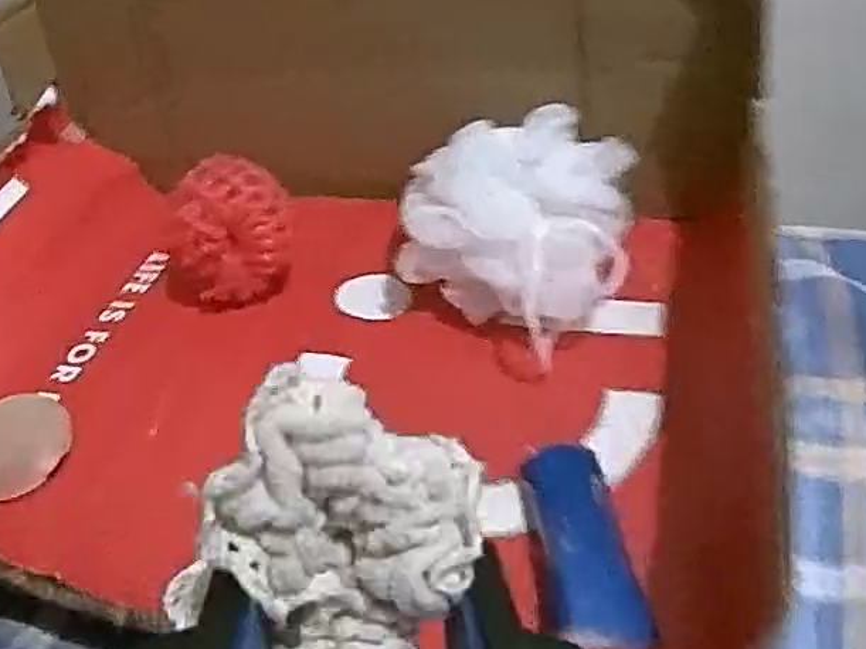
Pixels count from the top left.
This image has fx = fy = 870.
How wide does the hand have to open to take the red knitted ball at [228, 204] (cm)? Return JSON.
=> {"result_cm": 4.8}
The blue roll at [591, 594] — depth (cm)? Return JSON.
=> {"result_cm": 22.6}
